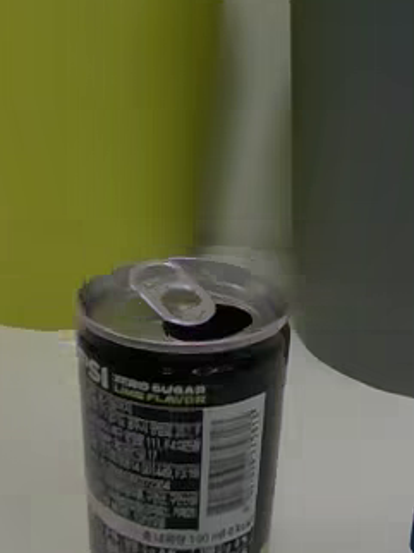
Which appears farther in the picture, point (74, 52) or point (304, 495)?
point (74, 52)

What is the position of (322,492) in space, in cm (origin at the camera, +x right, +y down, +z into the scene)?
(4.4, 8.2, 25.4)

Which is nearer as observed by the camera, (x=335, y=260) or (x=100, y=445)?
(x=100, y=445)

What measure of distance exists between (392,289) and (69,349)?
166 mm

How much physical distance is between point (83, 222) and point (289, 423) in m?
0.148

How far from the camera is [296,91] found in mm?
325

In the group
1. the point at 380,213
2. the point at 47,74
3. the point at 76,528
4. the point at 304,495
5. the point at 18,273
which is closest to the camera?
the point at 76,528

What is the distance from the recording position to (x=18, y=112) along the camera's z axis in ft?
1.059

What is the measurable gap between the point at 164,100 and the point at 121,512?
0.238m

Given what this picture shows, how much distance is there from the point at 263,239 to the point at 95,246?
0.588 ft

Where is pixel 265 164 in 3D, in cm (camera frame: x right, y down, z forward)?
(4.0, -7.8, 48.8)

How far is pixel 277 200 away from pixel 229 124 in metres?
0.063

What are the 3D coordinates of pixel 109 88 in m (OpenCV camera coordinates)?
(-0.047, -0.089, 0.328)

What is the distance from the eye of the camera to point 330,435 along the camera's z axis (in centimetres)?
28.9

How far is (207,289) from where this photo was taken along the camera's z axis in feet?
0.558

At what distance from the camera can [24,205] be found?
13.57 inches

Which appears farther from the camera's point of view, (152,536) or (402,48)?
(402,48)

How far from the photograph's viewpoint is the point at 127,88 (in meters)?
0.333

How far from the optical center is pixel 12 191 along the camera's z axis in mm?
341

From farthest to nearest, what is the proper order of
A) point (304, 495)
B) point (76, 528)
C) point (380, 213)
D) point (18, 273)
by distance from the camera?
point (18, 273) → point (380, 213) → point (304, 495) → point (76, 528)

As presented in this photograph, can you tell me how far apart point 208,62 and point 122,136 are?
73mm

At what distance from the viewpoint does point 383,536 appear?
0.762 ft

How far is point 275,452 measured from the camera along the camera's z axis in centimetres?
16.9
